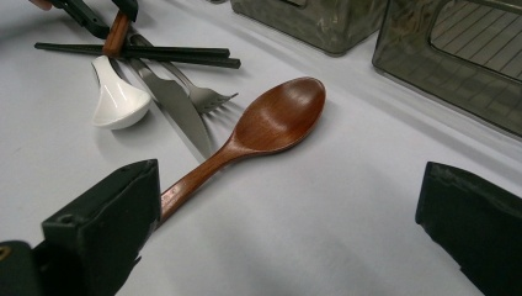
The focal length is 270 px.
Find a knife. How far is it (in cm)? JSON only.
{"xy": [168, 90], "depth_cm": 21.1}
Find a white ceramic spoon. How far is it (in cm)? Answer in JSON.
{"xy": [123, 101], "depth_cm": 19.3}
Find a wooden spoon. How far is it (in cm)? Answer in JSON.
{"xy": [280, 117], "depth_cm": 16.7}
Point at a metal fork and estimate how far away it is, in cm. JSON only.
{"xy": [207, 100], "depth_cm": 20.0}
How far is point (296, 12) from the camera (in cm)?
22.2
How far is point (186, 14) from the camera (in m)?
0.304
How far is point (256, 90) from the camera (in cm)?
20.5
